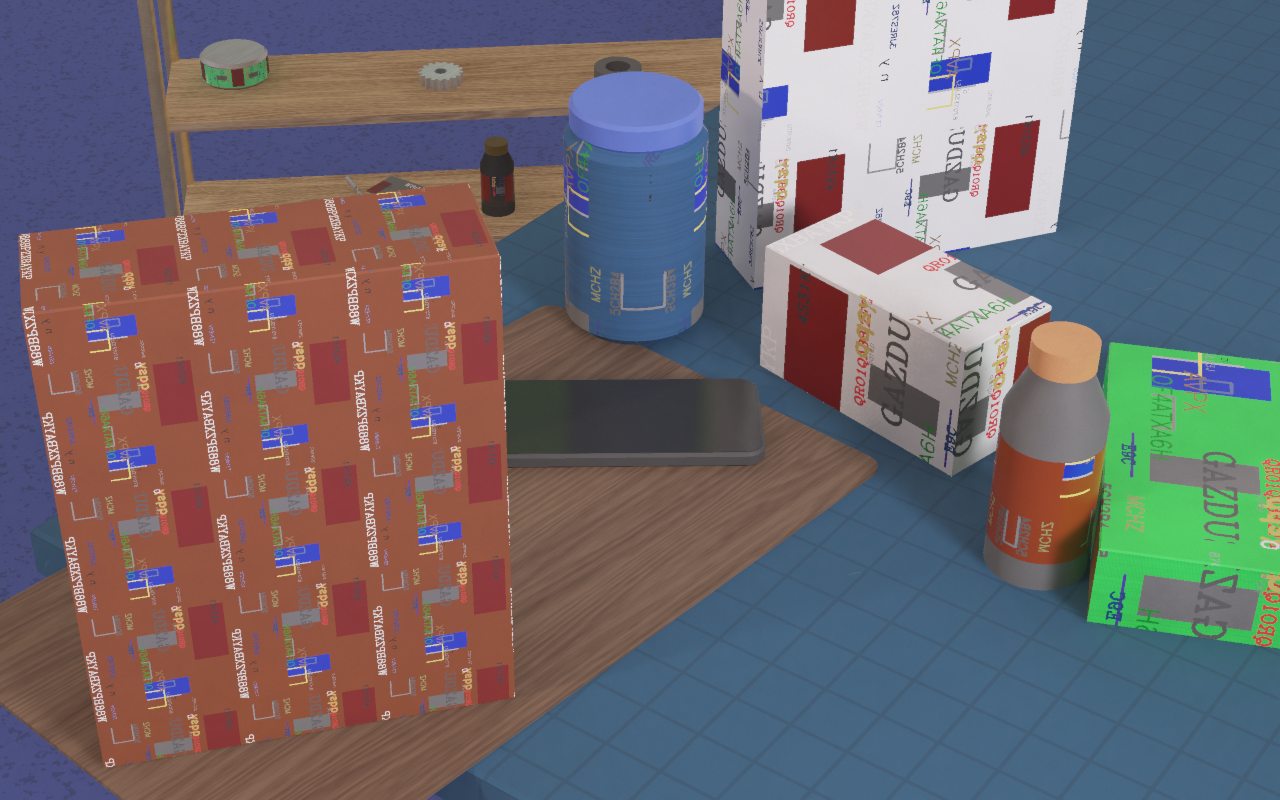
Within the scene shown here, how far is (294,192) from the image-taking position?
275.5 centimetres

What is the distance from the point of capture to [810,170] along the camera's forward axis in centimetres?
113.3

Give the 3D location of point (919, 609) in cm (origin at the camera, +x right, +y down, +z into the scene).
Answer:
(12.5, 9.4, 93.2)

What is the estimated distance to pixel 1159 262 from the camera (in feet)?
3.917

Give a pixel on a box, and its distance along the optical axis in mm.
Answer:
(277, 464), 781 mm

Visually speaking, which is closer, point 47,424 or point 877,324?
point 47,424

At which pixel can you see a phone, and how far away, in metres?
[633,423], 1.034 metres

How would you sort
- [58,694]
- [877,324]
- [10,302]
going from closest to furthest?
[58,694], [877,324], [10,302]

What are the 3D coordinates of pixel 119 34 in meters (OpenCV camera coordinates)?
(-0.911, -0.640, 3.634)

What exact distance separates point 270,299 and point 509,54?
2002mm

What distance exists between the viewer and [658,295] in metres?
1.089

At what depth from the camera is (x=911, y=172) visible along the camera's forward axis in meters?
1.159

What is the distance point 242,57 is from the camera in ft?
8.538

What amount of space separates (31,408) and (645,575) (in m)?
1.887

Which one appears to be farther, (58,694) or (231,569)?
(58,694)

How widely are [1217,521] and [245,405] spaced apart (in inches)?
17.04

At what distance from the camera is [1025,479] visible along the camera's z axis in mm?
915

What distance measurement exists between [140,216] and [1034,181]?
6.993 feet

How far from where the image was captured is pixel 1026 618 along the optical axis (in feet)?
3.042
